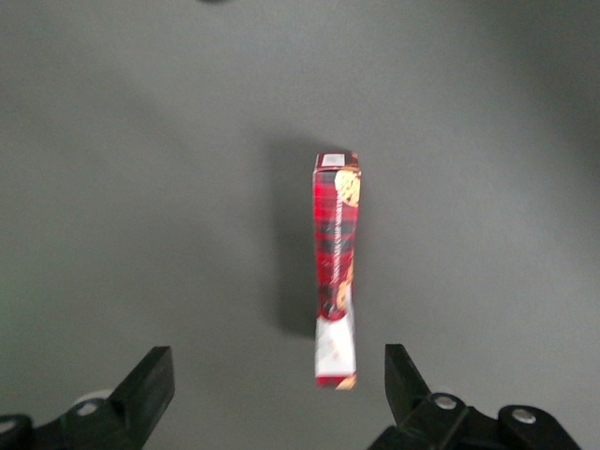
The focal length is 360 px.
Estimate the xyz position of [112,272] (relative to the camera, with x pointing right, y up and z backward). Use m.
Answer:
(-0.230, -0.051, -0.439)

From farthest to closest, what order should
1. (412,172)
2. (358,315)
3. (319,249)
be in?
(358,315)
(412,172)
(319,249)

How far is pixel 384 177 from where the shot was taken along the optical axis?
397 millimetres

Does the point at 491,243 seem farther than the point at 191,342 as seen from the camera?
No

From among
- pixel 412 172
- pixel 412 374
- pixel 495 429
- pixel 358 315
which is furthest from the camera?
pixel 358 315

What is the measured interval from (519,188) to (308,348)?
0.311 meters

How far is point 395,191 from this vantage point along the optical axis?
40.2 cm

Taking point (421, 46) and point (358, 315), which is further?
point (358, 315)

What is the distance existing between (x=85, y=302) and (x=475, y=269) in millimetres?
477

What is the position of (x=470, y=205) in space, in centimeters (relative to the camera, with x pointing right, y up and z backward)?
(18.6, 2.7, -40.2)

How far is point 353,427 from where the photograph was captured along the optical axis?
19.61 inches

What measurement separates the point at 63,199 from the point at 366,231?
1.136ft

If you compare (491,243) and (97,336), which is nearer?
(491,243)

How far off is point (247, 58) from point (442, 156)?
0.738 ft

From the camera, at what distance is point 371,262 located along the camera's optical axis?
1.406 feet

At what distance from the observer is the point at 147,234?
1.390 ft

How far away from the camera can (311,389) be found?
48.3cm

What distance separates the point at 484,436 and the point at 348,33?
0.354m

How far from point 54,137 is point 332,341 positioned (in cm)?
36.6

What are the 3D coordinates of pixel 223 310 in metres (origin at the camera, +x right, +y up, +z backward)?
(-0.099, -0.101, -0.454)

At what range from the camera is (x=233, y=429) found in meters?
0.515

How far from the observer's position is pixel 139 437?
0.119 meters

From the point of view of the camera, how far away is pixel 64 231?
0.422 metres
